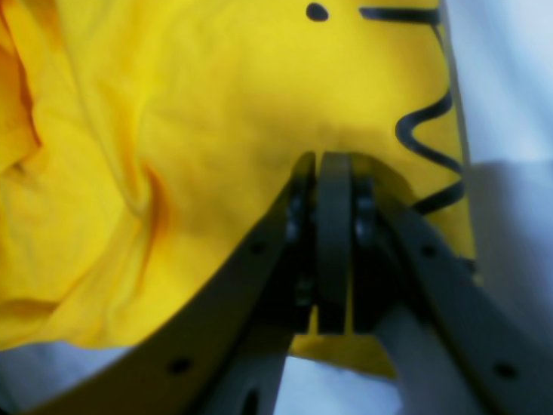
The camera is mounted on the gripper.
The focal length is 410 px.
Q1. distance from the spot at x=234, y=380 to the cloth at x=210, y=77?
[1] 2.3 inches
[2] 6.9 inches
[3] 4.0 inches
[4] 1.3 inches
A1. 3

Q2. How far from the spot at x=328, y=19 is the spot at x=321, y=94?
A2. 0.8 inches

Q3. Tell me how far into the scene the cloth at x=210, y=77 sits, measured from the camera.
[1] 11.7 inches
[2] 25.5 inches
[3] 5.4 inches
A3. 3

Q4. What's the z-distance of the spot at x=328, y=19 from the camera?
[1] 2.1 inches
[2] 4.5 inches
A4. 2

